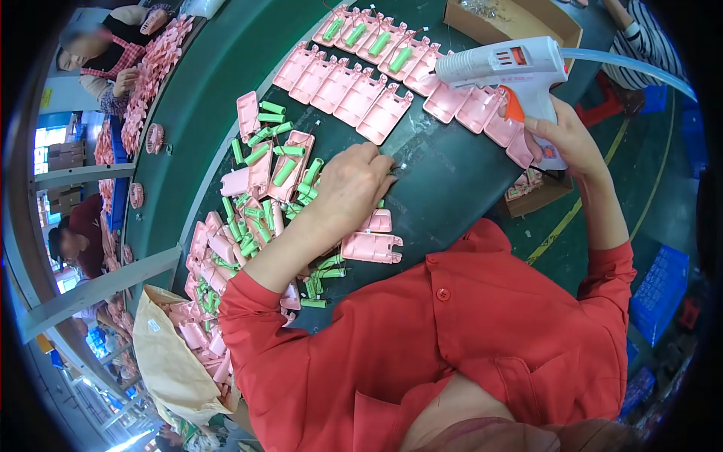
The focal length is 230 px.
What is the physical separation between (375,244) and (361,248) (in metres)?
0.02

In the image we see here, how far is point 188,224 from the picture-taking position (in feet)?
1.50

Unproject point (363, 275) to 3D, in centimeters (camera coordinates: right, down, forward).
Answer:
(0.3, 8.5, 37.9)

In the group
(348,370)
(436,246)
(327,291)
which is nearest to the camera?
(348,370)

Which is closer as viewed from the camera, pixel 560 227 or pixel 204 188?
pixel 204 188

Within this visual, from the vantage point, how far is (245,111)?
356 mm

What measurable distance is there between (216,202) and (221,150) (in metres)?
0.11

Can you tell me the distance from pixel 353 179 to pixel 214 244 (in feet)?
1.04

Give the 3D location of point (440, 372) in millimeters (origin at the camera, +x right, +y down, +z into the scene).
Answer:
(70, 130, 167)

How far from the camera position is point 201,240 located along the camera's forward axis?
44.3 centimetres

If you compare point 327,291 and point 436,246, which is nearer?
point 436,246

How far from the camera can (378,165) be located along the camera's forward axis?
264 mm

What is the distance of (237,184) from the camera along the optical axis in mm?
384

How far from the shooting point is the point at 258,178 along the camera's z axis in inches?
14.15

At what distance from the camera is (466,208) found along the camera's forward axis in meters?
0.32

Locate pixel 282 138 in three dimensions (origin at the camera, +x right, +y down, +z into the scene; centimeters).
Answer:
(-13.3, -14.4, 35.5)

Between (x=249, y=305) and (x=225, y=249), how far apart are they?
161 millimetres

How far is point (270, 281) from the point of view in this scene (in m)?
0.28

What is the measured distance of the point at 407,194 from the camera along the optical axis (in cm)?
33.8

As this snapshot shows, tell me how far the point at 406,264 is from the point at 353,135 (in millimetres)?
215

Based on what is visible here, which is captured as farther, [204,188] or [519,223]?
[519,223]

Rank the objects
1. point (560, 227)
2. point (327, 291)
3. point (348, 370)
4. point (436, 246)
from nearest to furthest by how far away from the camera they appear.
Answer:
point (348, 370) < point (436, 246) < point (327, 291) < point (560, 227)

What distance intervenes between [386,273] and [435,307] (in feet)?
0.48
